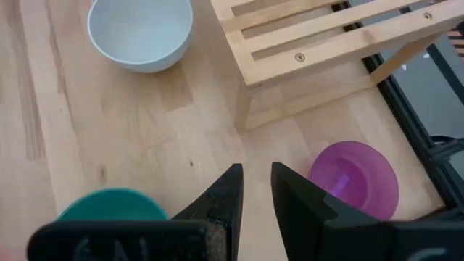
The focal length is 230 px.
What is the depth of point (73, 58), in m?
0.39
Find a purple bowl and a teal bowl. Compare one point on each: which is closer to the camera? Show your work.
Purple bowl: pixel (354, 180), depth ≈ 35.0 cm
Teal bowl: pixel (112, 204), depth ≈ 31.5 cm
Comparison: 31.5 < 35.0
Closer to the camera: teal bowl
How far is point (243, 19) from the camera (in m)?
0.22
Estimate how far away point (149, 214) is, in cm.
31.7
